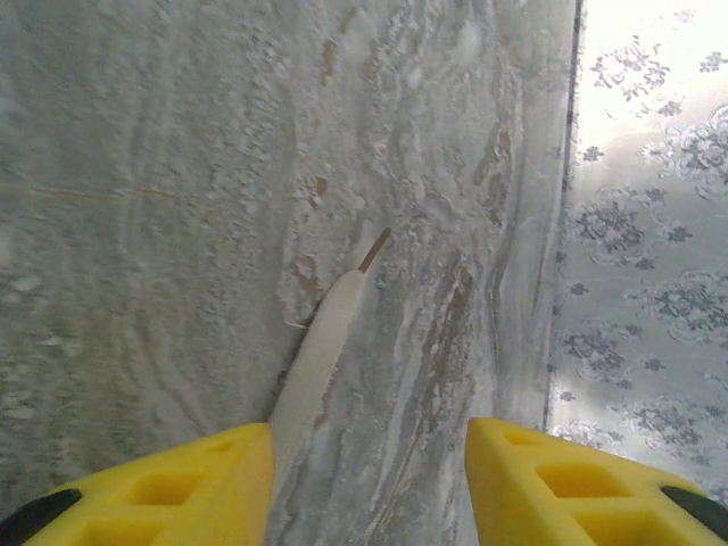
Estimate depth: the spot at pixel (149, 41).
approximately 8.1 cm

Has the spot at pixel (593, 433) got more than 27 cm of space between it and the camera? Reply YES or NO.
YES

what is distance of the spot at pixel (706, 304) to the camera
approximately 33.5 cm

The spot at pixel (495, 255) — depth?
approximately 24.6 cm

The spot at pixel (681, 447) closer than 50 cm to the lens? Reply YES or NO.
YES

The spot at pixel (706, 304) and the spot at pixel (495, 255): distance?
approximately 21.0 cm

